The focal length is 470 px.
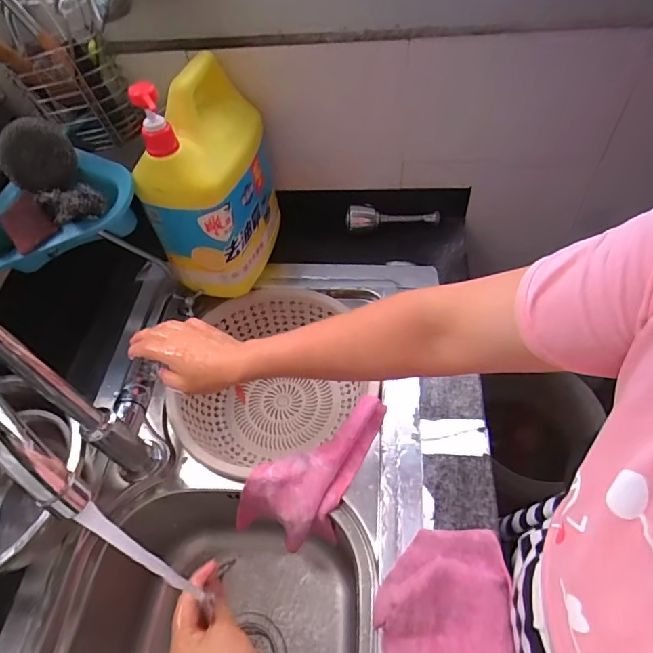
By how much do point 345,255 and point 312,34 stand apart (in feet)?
1.053

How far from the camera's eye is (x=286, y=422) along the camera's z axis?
2.415 ft

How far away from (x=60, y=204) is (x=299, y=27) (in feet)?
1.220

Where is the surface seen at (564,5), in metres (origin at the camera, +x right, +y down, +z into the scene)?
(0.288, -0.389, 0.572)

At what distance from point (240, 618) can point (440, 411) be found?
0.403 metres

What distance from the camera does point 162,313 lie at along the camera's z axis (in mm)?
760

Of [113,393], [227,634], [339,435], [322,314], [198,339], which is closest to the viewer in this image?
[227,634]

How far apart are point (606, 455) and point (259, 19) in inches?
25.29

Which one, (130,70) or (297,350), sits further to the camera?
(130,70)

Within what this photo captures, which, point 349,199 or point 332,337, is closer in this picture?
point 332,337

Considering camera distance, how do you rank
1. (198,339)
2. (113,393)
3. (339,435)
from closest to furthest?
(198,339), (339,435), (113,393)

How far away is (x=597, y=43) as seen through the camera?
61.1 cm

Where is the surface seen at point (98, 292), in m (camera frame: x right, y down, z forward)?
(-0.363, -0.053, 0.754)

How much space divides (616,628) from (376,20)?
661mm

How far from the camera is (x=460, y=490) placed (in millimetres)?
560

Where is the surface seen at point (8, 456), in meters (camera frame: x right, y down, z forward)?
(-0.173, 0.071, 0.258)

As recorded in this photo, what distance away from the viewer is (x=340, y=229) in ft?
2.676

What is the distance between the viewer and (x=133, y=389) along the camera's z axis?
1.926 ft

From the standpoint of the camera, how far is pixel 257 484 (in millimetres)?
584

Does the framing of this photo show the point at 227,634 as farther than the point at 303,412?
No

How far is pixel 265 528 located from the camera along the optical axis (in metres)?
0.703

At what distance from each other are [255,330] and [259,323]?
0.016m

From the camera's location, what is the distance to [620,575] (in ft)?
0.918
